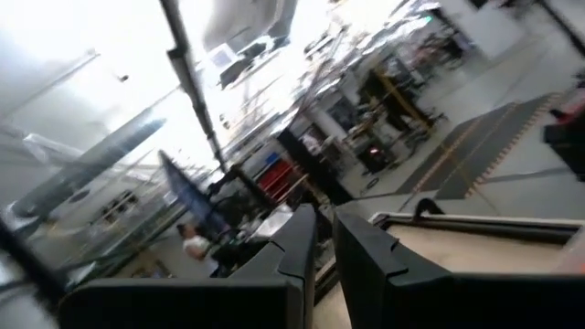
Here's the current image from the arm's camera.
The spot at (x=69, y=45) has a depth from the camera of 2.39 m.
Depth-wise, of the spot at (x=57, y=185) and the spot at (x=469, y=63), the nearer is the spot at (x=57, y=185).
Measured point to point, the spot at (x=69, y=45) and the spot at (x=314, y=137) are 3.16 m apart.
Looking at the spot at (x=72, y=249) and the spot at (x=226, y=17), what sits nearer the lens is the spot at (x=226, y=17).
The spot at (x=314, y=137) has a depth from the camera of 4.64 m.
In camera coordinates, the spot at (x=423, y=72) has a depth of 4.40 m.
